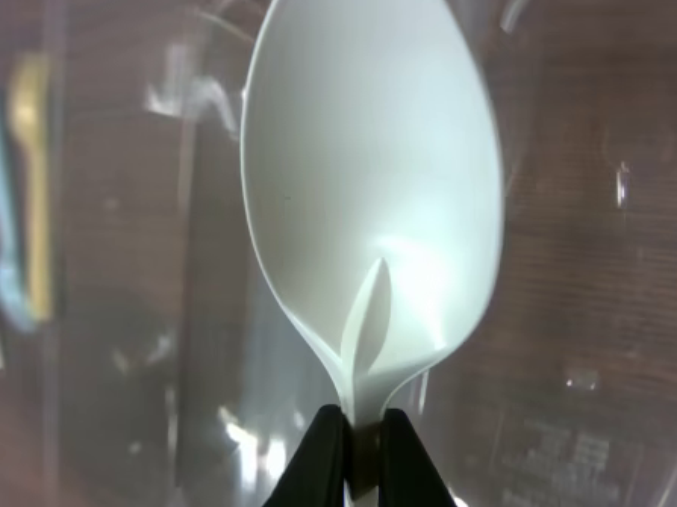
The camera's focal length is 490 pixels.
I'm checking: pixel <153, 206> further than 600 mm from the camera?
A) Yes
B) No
B)
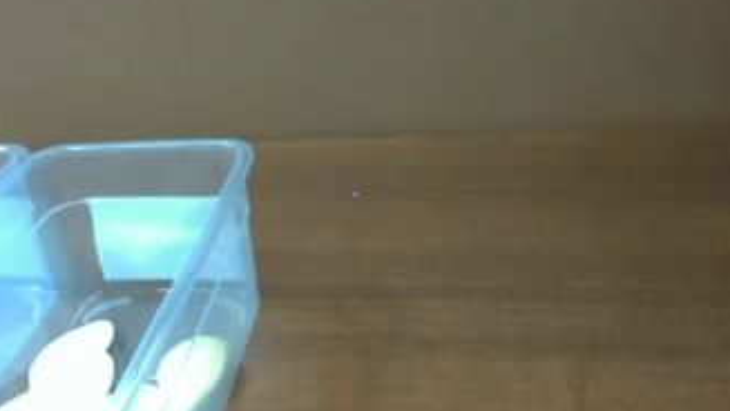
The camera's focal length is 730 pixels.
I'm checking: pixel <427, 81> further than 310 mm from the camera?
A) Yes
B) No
A)
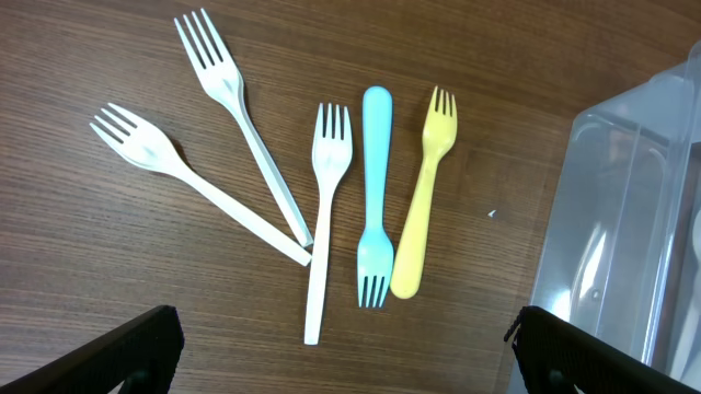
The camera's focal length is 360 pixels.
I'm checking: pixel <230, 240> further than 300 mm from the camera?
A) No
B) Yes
A)
